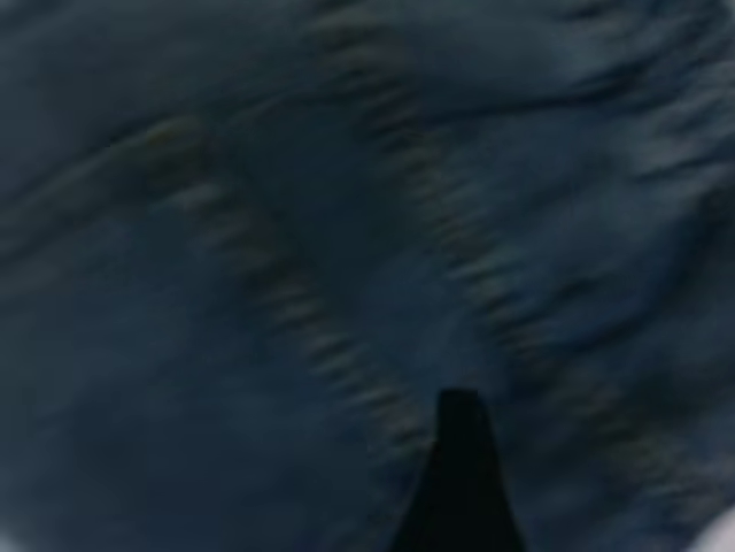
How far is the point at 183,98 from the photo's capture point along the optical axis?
192mm

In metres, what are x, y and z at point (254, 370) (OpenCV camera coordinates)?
(-0.035, 0.025, 0.206)

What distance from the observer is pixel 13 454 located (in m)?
0.19

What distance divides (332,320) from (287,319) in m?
0.01

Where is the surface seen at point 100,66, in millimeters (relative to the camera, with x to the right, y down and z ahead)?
(-72, -57, 186)

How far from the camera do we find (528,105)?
8.79 inches

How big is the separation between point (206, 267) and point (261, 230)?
0.02 meters

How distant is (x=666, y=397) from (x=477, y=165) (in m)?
0.10

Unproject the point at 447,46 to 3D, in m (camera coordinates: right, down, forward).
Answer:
(0.022, -0.071, 0.211)

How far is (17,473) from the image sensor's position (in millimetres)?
193

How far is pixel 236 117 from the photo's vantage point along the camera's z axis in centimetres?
19.7

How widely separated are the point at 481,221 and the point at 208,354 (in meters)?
0.09

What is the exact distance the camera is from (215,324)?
7.95 inches

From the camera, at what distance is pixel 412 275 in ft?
0.71

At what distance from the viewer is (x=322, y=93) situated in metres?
0.20

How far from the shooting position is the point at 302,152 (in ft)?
0.67

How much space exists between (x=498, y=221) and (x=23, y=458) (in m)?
0.15
